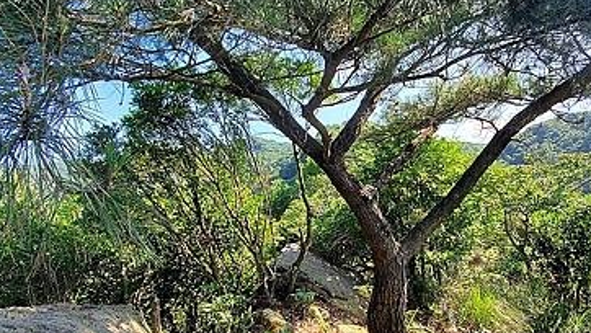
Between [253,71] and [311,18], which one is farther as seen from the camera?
[253,71]

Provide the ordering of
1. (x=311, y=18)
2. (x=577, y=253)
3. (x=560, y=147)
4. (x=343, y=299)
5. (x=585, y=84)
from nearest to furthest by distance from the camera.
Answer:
1. (x=311, y=18)
2. (x=585, y=84)
3. (x=577, y=253)
4. (x=343, y=299)
5. (x=560, y=147)

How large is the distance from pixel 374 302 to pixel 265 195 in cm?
121

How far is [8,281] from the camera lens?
11.6 ft

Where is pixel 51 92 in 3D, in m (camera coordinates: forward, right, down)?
(1.37, -0.66, -0.20)

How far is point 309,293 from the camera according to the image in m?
4.15

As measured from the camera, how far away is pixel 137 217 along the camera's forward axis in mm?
2428

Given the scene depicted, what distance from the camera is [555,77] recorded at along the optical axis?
284 cm

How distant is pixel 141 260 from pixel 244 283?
0.84m

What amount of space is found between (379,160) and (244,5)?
132 inches

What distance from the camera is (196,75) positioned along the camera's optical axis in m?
2.51

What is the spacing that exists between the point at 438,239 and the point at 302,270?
1434 millimetres

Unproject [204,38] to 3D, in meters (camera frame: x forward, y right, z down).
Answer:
(2.17, -0.39, -0.57)

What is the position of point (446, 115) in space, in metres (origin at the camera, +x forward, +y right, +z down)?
(3.60, 1.20, -0.40)

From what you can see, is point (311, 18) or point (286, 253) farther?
point (286, 253)

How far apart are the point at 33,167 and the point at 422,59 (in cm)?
193

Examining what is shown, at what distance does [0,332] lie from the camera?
6.07 feet

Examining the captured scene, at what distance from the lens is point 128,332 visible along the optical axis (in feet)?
7.35

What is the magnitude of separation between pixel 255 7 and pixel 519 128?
195 centimetres

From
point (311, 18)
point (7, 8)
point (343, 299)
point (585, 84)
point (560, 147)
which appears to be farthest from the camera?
point (560, 147)

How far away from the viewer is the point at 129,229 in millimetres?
1821

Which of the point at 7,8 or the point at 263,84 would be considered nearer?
the point at 7,8

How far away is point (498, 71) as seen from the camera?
2.96 meters
